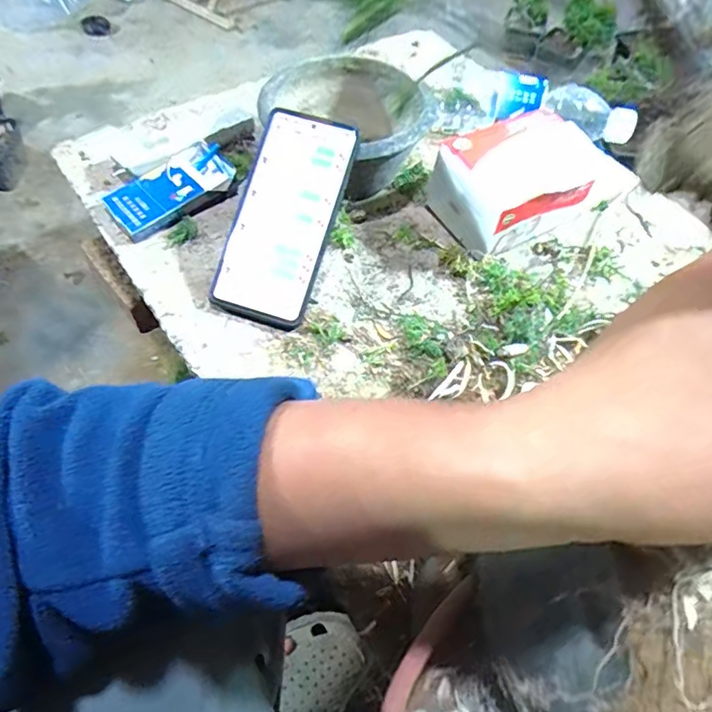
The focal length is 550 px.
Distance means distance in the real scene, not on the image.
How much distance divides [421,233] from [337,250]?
0.262ft

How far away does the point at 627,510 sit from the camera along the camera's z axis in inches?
5.47

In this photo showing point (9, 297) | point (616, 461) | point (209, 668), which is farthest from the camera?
point (9, 297)

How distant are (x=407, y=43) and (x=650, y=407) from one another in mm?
637

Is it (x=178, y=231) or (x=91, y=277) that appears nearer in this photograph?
(x=178, y=231)

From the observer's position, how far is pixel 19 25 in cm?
185.4

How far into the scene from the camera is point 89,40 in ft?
5.565

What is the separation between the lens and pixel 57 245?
135.6 cm

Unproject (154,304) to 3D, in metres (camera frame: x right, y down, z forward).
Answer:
(-0.162, -0.041, 0.439)

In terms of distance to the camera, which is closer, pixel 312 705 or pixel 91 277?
pixel 312 705

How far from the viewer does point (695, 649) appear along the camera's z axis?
0.157m

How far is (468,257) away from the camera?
1.501 ft

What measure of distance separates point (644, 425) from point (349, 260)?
36.1 centimetres

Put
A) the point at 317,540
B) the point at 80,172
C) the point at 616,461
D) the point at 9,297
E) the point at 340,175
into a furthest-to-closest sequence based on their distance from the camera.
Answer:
the point at 9,297
the point at 80,172
the point at 340,175
the point at 317,540
the point at 616,461

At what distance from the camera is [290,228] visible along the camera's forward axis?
0.427m

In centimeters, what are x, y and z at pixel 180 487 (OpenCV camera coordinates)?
(-6.2, 4.6, 19.3)

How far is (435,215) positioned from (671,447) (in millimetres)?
411

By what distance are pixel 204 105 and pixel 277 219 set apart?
0.234m

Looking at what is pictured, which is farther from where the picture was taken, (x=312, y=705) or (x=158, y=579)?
(x=312, y=705)

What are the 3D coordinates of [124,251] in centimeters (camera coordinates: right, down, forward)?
(-19.9, -9.0, 47.3)

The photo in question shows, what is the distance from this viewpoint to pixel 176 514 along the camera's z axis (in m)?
0.192

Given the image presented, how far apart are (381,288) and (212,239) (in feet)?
0.518

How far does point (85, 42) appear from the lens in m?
1.653
